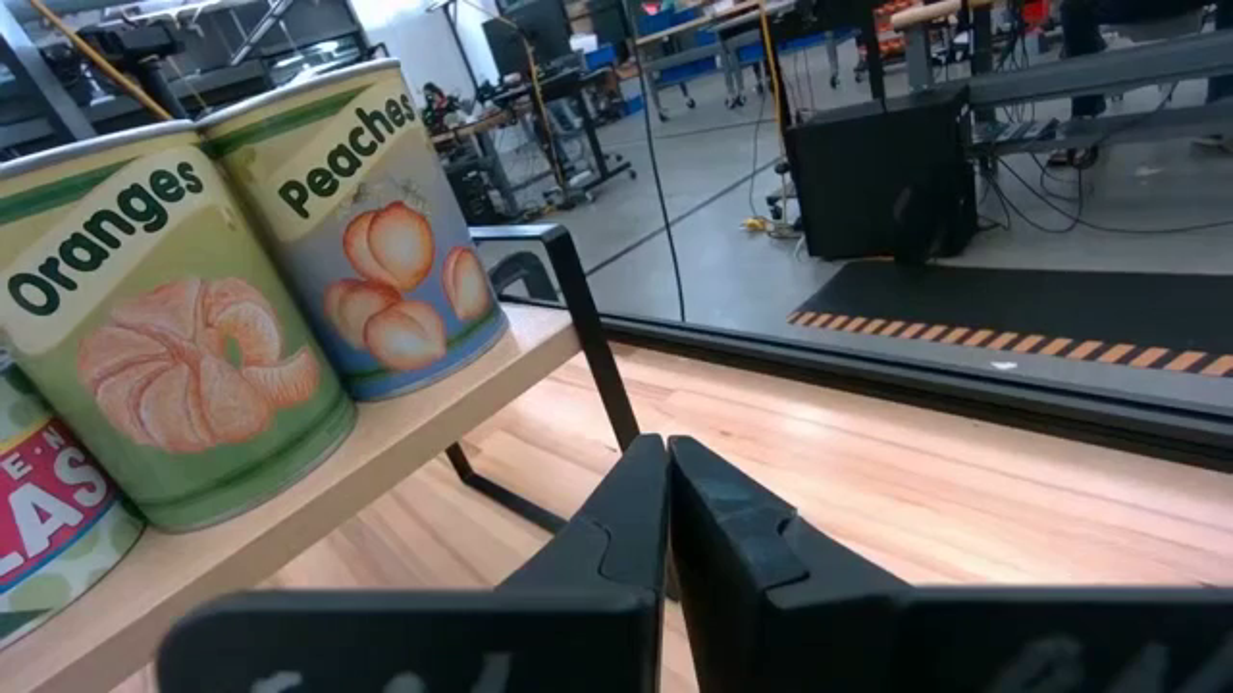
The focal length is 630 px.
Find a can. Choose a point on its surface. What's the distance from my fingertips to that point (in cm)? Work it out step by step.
Where the fingertips would meet: pixel (675, 457), depth ≈ 10.9 cm
Can: pixel (164, 347), depth ≈ 16.1 cm
Forward = object depth - fingertip depth = 16.1 - 10.9 = 5.2 cm
Right of the fingertips ≈ -12.7 cm
Down from the fingertips ≈ -1.9 cm
Distance = sqrt(forward^2 + right^2 + down^2) = sqrt(5.2^2 + (-12.7)^2 + (-1.9)^2) = 13.9 cm
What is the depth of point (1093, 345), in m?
1.598
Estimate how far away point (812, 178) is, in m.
2.843
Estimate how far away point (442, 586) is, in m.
0.344
